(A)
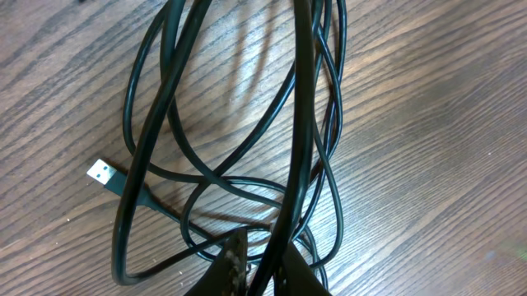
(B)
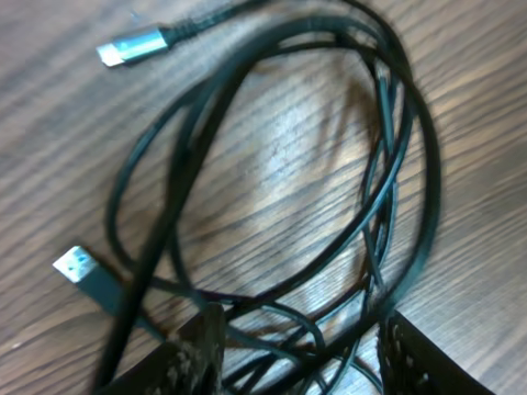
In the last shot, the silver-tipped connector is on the left.
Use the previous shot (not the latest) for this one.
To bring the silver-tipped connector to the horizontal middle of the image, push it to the right.
